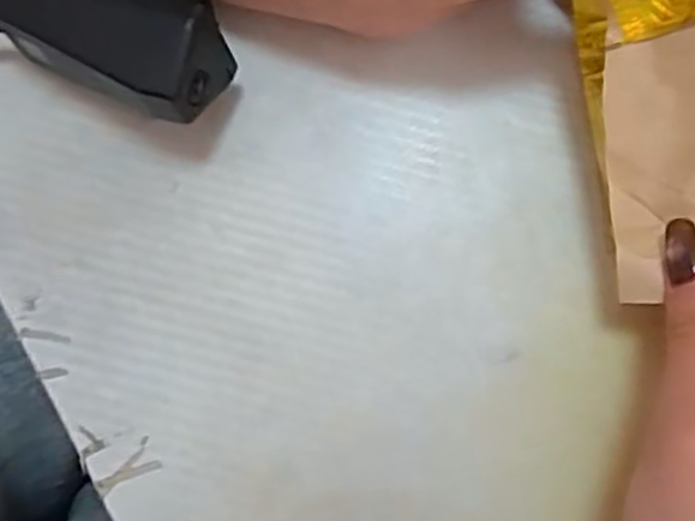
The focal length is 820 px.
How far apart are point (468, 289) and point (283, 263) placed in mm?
62

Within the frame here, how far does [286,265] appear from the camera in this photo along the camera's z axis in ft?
0.925

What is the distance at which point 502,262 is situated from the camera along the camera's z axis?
275 mm

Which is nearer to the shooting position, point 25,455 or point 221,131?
point 221,131

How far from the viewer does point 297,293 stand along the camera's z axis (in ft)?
0.921

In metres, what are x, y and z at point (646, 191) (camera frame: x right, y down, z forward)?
(0.093, -0.021, 0.246)

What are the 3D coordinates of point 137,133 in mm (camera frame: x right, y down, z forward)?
(-70, -43, 289)

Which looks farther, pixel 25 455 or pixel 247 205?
pixel 25 455

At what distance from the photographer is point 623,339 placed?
0.266 meters

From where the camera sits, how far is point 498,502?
264mm

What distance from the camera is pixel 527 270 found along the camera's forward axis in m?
0.274

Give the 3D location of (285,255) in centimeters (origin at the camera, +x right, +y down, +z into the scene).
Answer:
(-2.0, -0.2, 28.3)

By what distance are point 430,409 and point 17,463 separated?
21.6 cm

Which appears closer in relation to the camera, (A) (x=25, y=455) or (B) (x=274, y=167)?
(B) (x=274, y=167)

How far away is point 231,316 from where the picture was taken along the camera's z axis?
28.1 centimetres

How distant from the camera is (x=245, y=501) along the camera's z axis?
0.891ft

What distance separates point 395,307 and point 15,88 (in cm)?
14.8

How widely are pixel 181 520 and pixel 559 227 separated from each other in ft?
0.497

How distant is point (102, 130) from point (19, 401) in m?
0.142

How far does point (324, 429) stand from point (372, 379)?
0.070 feet

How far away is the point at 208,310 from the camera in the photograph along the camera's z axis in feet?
0.924
